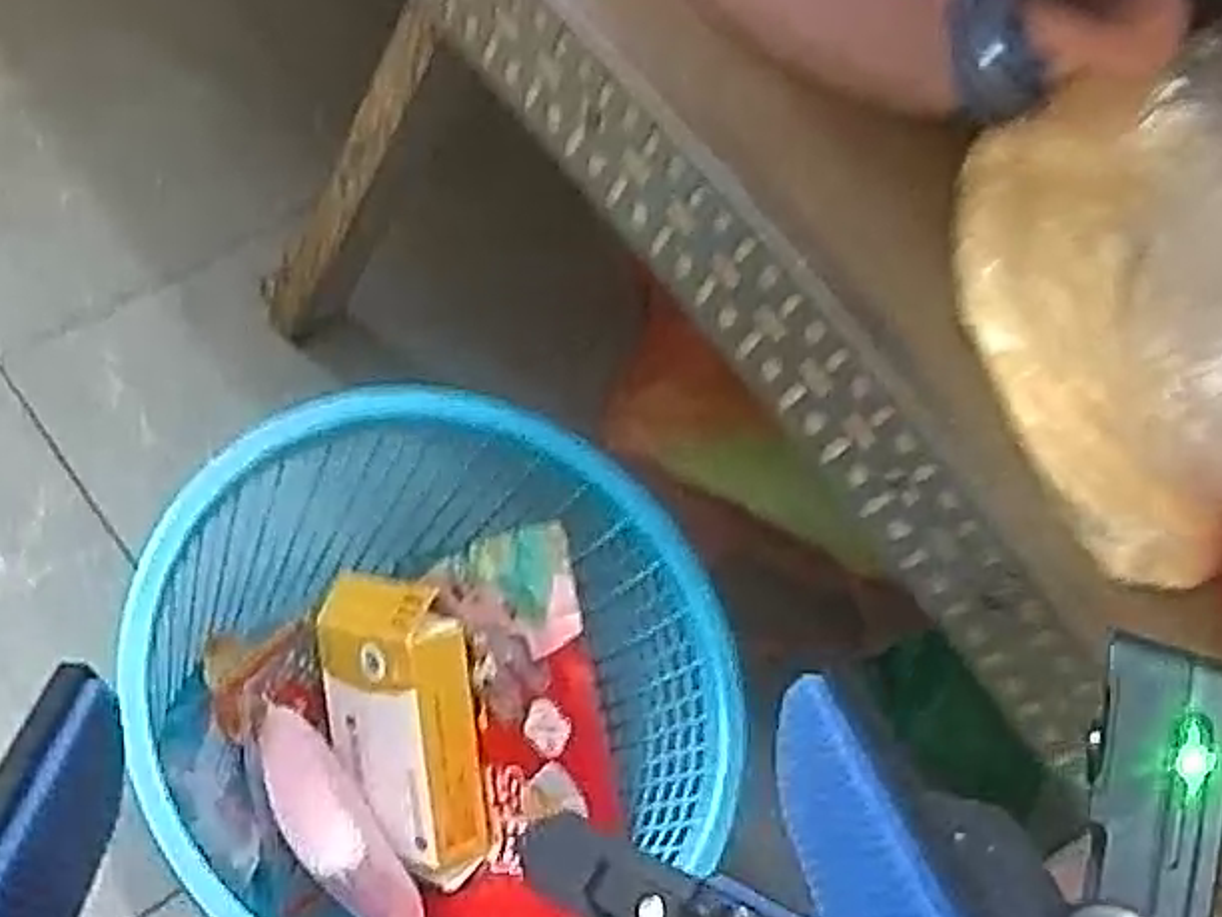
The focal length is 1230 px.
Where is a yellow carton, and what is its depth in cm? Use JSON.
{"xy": [440, 800], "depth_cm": 50.8}
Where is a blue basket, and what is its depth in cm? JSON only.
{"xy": [362, 476], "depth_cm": 50.9}
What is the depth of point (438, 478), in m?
0.515
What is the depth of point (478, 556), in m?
0.525
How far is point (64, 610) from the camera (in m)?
0.611
